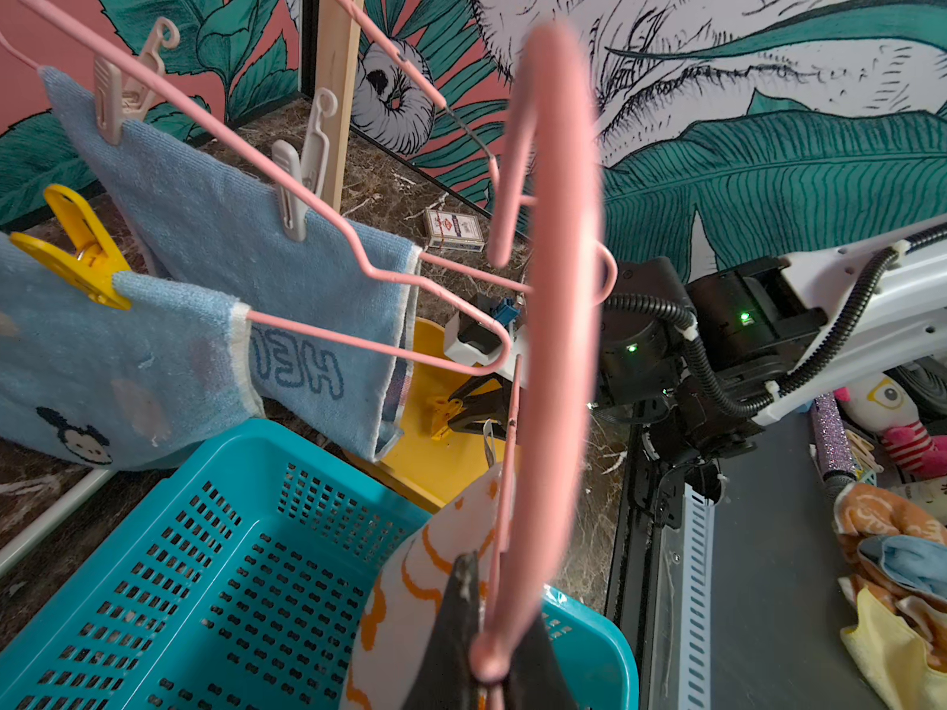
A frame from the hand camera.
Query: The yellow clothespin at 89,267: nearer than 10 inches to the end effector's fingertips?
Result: Yes.
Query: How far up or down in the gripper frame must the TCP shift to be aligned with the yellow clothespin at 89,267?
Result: 1.7 inches up.
